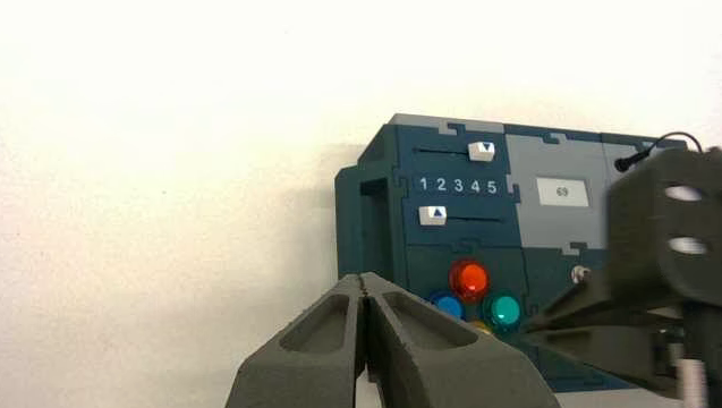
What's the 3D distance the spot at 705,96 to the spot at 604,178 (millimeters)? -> The distance is about 318 millimeters.
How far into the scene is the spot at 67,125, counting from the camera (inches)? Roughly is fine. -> 16 inches or so.
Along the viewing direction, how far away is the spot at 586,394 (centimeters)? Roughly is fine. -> The spot at 586,394 sits about 47 centimeters away.
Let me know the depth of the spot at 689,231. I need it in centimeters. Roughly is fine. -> It's 17 centimeters away.
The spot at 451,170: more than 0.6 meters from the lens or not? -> No.
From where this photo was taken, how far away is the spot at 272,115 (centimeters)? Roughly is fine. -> 47 centimeters from the camera.
